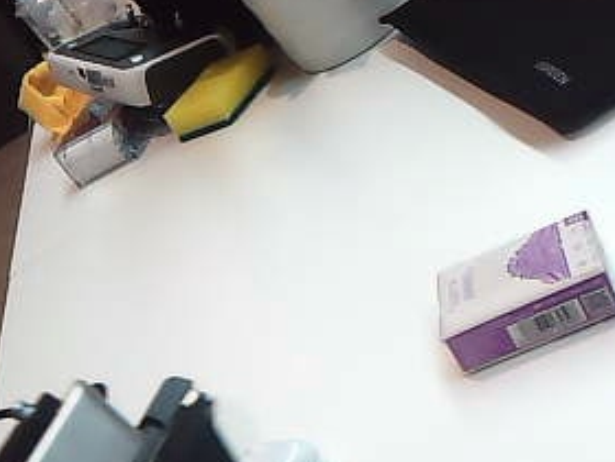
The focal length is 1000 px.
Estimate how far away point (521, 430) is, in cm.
40.0
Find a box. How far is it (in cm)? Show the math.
Pixel: (534, 289)
Opposite edges: (440, 328), (604, 260)
Apparent size = sqrt((604 - 440)^2 + (328 - 260)^2) = 178 px
True size: about 7.3 cm
Distance = focal length * true size / apparent size = 1000 * 7.3 / 178 = 41.0 cm
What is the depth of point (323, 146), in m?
0.743
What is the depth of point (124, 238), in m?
0.820
